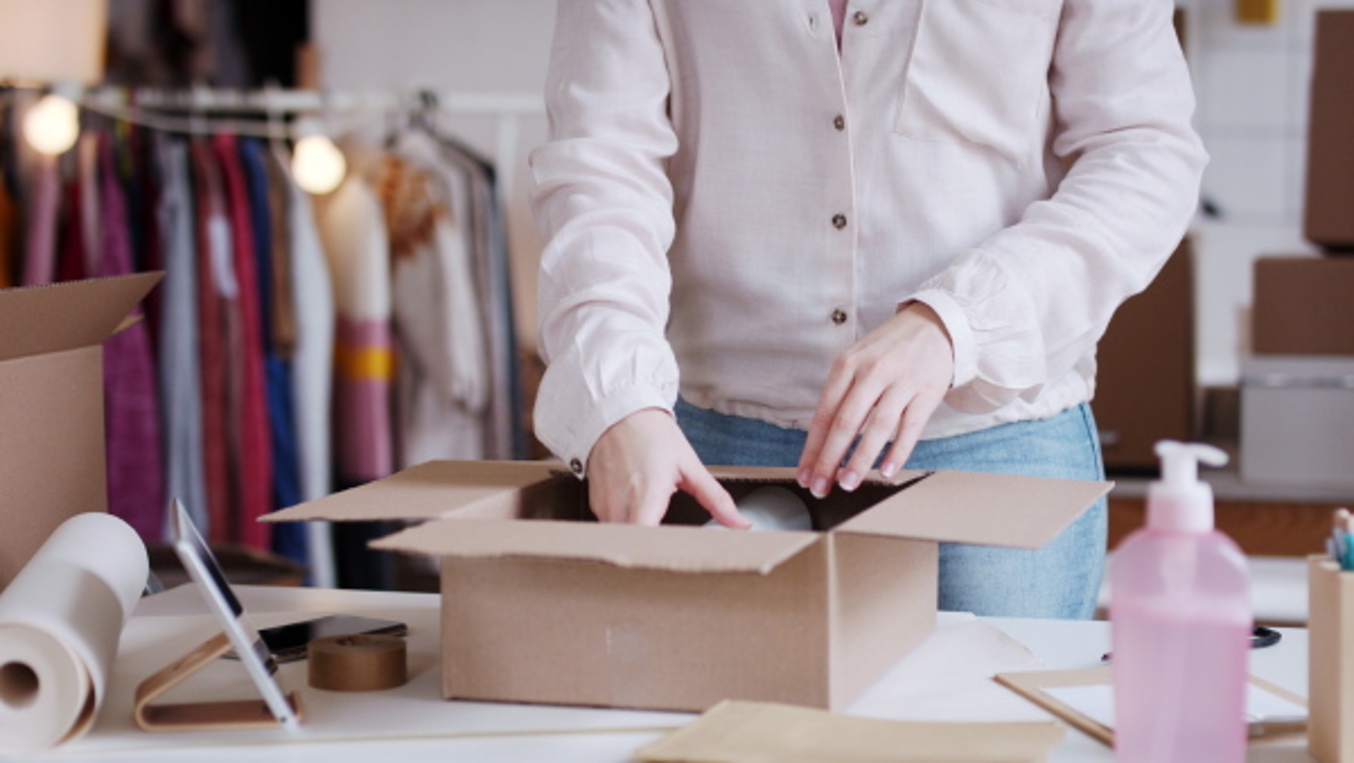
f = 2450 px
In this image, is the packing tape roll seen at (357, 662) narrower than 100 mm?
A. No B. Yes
B

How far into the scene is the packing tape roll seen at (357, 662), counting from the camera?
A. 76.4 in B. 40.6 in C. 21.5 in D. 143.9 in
A

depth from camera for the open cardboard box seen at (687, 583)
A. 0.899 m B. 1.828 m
B

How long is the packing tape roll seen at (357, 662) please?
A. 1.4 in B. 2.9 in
B

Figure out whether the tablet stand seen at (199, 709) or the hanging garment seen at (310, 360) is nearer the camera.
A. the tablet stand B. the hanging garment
A

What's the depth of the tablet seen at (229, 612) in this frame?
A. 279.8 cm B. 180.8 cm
B

